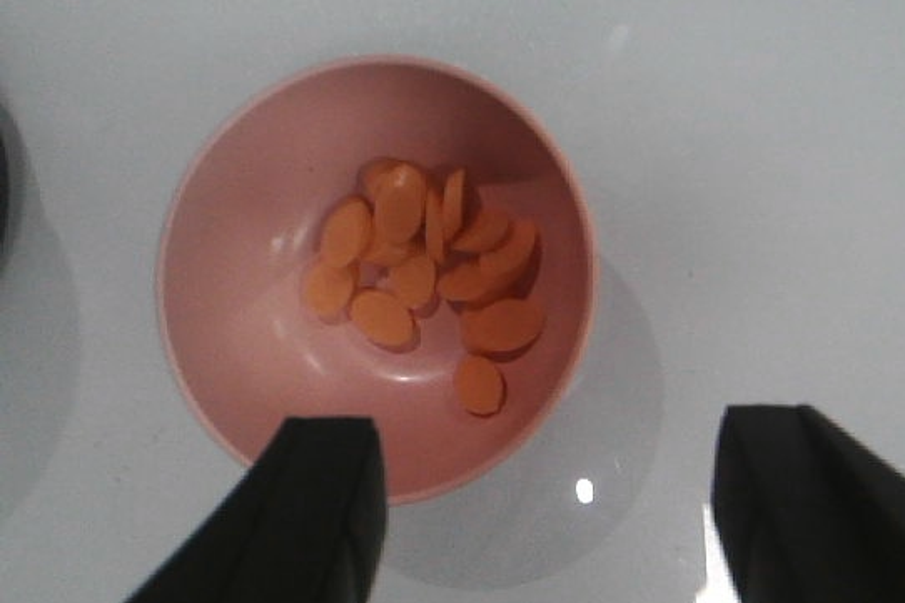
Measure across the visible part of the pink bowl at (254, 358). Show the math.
Real span ≈ 13.9 cm
Edges: (169, 216), (588, 329)
Span in pixels = √((588 − 169)² + (329 − 216)²) = 434 px
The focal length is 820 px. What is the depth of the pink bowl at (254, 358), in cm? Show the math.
Depth = focal length × real span / span in pixels = 820 × 13.9 / 434 = 26.3 cm
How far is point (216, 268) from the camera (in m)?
0.281
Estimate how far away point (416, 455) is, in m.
0.257
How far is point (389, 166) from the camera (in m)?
0.292
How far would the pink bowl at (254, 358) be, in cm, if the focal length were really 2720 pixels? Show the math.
Depth = focal length × real span / span in pixels = 2720 × 13.9 / 434 = 87.1 cm
